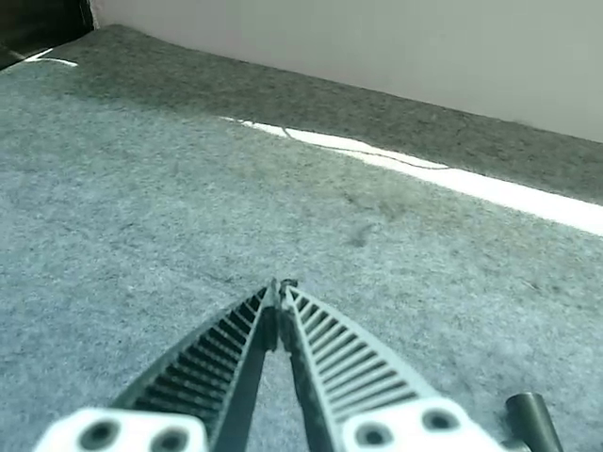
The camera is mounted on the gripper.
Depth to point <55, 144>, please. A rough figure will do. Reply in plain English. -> Point <55, 144> appears at a camera distance of 0.37 meters.
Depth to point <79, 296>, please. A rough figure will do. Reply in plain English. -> Point <79, 296> appears at a camera distance of 0.26 meters.
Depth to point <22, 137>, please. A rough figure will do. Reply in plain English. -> Point <22, 137> appears at a camera distance of 0.37 meters.
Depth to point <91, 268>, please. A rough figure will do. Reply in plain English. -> Point <91, 268> appears at a camera distance of 0.27 meters.
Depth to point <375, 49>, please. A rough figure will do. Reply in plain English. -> Point <375, 49> appears at a camera distance of 0.44 meters.
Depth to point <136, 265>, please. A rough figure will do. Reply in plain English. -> Point <136, 265> appears at a camera distance of 0.28 meters.
